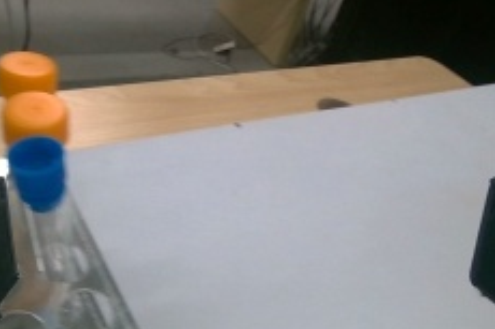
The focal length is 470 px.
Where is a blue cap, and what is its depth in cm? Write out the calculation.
Pixel: (37, 153)
Endpoints: (36, 138), (36, 209)
Apparent size = 209 - 138 = 71 px
Physical size ≈ 2.2 cm
Distance from the camera = focal length * physical size / apparent size = 470 * 2.2 / 71 = 14.6 cm
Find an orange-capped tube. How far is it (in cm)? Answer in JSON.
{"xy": [26, 69], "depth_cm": 16.6}
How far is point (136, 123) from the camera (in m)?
0.402
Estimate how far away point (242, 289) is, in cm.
27.3
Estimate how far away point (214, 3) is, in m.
2.356
